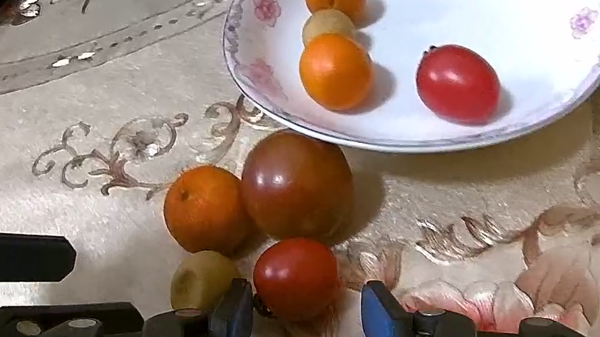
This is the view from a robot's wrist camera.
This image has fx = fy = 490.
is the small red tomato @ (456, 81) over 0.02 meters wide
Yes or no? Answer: Yes
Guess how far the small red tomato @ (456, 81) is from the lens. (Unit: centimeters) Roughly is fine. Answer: 18 centimeters
